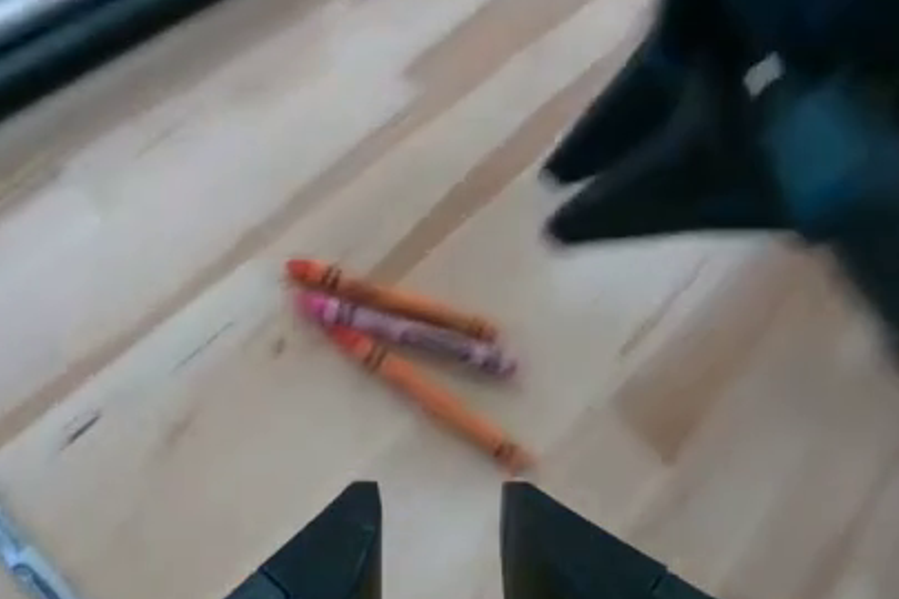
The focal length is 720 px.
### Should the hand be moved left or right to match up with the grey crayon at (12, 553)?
left

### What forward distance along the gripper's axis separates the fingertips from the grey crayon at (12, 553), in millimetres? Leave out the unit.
93

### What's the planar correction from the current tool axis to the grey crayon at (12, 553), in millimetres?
left 124, down 65

